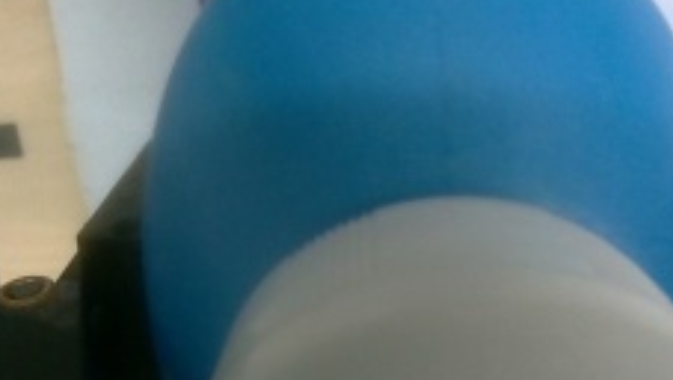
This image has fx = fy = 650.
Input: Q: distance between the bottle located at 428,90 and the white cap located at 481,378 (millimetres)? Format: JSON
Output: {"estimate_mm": 36}
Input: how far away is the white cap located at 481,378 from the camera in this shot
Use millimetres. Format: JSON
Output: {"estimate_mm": 55}
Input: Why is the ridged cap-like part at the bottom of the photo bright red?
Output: It is not bright red; it is a greyish white.
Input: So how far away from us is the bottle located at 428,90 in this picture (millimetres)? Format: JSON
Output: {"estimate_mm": 78}
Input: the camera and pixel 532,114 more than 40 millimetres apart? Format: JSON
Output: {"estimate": true}
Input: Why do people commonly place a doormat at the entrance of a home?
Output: A doormat allows people to wipe dirt and moisture from their shoes before entering.
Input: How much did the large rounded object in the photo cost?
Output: The price of that object cannot be determined from the photo.
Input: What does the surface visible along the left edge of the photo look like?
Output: A pale, tan, wood-like surface
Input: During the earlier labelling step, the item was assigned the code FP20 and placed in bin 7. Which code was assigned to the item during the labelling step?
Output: FP20
